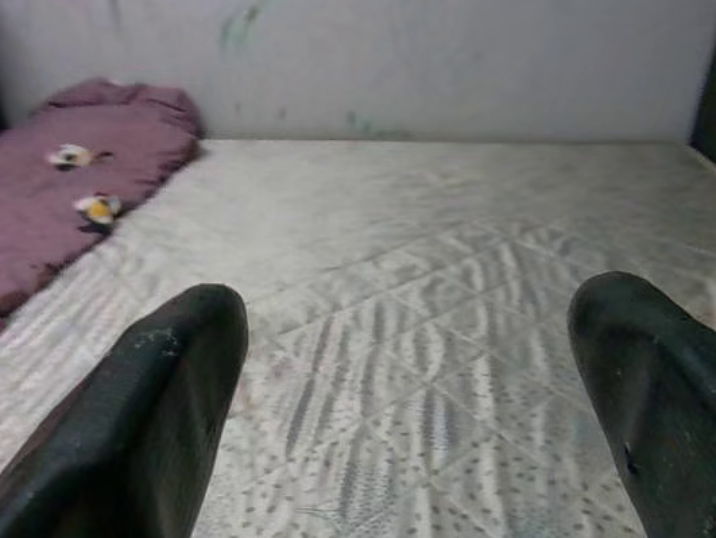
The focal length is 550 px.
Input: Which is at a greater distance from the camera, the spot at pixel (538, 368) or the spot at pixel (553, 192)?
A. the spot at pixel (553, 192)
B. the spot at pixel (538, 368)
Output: A
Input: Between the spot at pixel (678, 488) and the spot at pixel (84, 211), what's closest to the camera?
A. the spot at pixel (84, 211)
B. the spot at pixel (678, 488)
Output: B
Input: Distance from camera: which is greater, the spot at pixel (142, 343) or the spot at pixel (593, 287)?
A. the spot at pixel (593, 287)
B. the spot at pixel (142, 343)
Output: A
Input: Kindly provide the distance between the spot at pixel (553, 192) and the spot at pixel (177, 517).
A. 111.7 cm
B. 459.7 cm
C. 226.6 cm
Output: A
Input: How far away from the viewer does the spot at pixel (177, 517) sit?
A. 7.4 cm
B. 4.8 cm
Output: A
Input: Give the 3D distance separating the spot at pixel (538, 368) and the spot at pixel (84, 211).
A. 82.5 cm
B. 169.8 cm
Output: A
